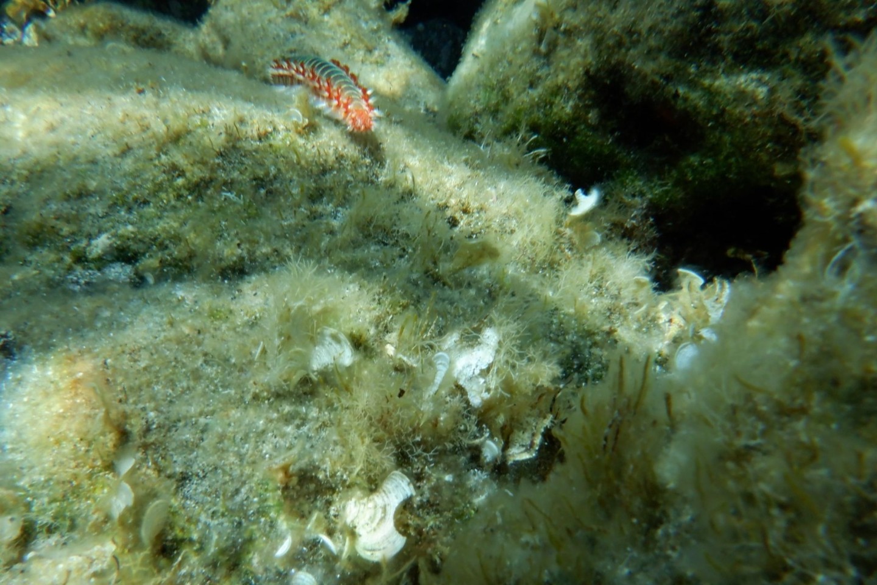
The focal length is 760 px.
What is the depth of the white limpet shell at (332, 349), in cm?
47.7
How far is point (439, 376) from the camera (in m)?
0.48
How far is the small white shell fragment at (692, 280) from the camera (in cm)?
57.1
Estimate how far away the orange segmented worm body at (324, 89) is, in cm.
64.5
